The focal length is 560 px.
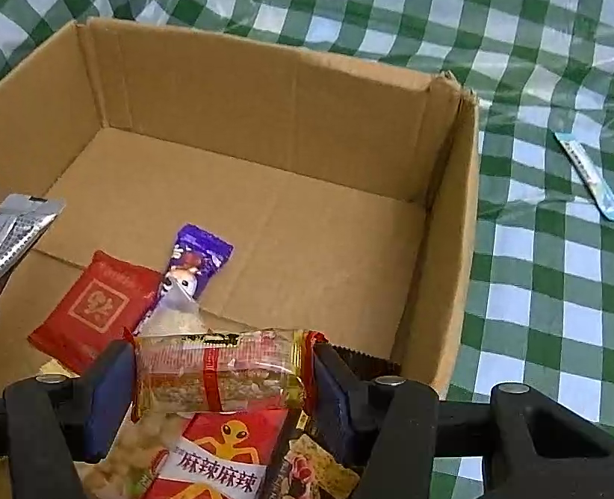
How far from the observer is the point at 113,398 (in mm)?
105

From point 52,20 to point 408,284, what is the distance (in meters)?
0.346

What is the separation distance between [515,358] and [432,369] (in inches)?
6.41

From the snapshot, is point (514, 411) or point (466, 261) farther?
point (466, 261)

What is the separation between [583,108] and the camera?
1.578ft

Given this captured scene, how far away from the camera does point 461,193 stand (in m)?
0.265

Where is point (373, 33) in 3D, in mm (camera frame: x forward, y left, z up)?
(546, -74, 221)

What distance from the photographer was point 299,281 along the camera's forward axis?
33.6 cm

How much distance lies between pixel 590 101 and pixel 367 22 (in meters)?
0.242

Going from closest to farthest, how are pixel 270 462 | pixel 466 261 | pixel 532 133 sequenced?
pixel 466 261
pixel 270 462
pixel 532 133

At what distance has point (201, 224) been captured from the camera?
35.9cm

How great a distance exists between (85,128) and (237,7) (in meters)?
0.253

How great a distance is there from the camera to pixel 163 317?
0.272 m

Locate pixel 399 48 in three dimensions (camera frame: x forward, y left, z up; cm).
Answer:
(53.2, -9.7, 19.8)

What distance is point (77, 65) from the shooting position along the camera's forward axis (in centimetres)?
35.9

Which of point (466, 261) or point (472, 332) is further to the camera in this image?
point (472, 332)

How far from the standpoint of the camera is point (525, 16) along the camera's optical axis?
50.4 centimetres

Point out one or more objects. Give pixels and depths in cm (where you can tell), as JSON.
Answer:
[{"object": "flat red packet", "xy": [96, 308], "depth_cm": 30.5}, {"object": "red alien packet", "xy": [228, 459], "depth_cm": 25.2}, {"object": "open brown cardboard box", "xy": [286, 141], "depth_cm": 37.5}, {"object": "clear-wrapped rice cracker bar", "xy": [220, 369]}, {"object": "purple wrapped candy", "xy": [194, 261], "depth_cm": 30.9}]
